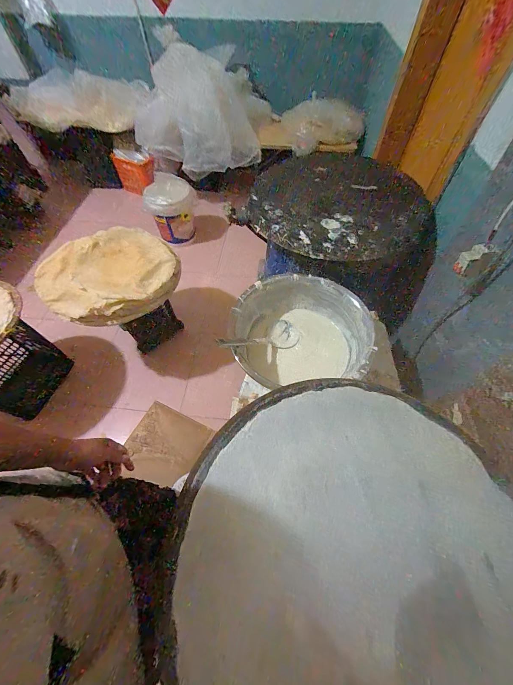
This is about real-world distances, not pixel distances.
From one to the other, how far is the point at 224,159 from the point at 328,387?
1710 millimetres

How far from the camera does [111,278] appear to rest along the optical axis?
1110 mm

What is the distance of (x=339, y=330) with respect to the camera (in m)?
0.892

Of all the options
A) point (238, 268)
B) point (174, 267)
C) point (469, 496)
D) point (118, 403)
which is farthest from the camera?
point (238, 268)

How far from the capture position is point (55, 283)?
1063 mm

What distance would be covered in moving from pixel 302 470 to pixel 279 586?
14.6cm

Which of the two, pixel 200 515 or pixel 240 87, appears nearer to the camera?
pixel 200 515

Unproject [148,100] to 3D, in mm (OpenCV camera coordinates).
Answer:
(-672, -1513, 1662)

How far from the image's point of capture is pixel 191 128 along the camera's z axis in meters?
1.587

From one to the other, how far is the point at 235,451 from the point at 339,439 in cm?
17.5

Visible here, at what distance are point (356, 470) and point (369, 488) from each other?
0.091ft

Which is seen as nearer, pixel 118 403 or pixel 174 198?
pixel 118 403

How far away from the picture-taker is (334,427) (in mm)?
462

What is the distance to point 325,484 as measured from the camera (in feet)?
1.365

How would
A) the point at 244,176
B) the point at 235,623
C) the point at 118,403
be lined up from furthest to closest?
the point at 244,176 > the point at 118,403 > the point at 235,623

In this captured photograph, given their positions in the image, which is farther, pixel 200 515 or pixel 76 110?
pixel 76 110

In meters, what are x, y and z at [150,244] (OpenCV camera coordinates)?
(-0.467, -0.434, 1.183)

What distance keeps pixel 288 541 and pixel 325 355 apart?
642 millimetres

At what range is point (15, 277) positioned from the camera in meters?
1.271

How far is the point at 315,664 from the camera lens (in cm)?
31.5

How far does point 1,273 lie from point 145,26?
1677 millimetres

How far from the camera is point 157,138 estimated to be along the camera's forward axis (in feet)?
5.812

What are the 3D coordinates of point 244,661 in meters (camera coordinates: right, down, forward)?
(-0.014, 0.377, 0.324)
